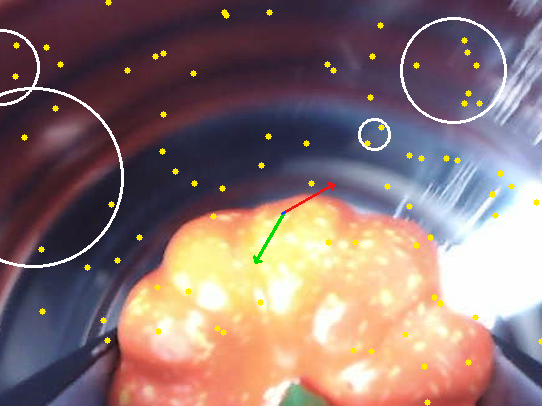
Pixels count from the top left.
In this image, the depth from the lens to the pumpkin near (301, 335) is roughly 0.102 m.
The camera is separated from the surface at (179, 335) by 0.103 m.
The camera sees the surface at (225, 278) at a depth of 0.107 m.
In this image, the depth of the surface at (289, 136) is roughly 0.190 m.
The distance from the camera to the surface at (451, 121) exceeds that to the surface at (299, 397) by 0.077 m.
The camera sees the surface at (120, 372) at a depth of 0.115 m.
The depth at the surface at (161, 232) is 0.196 m.
